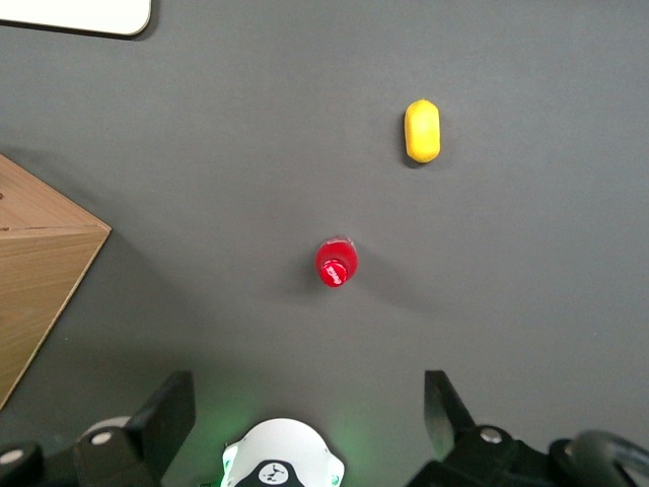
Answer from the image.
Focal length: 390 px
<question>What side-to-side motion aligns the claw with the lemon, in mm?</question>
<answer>right by 129</answer>
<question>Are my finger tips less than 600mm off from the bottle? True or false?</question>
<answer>True.</answer>
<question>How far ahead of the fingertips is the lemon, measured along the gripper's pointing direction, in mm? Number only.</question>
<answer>383</answer>
